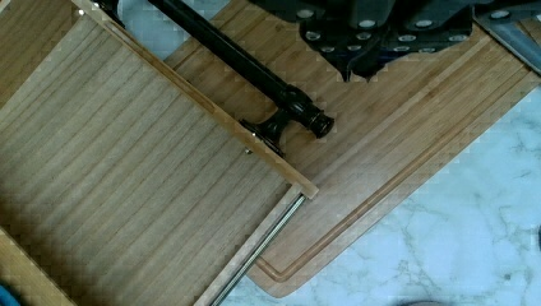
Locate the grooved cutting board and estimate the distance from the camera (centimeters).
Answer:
[408, 158], 41.9 centimeters

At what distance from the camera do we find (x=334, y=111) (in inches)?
16.99

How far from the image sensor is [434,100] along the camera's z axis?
42.1 centimetres

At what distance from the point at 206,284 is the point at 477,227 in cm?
29.1

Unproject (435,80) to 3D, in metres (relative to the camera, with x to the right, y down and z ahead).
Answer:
(0.170, -0.073, 0.423)

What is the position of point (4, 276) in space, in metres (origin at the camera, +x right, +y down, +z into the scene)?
(-0.242, 0.113, 0.349)

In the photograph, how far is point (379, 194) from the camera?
0.42 meters

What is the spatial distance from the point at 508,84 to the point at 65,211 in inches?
19.82

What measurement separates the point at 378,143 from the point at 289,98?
117 mm

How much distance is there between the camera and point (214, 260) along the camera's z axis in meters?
0.42

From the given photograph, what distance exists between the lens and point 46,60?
0.47m

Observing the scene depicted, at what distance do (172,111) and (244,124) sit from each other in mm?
131

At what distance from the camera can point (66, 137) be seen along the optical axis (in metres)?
0.46

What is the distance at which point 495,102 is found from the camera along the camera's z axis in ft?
1.36

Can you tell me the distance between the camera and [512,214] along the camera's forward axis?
16.10 inches
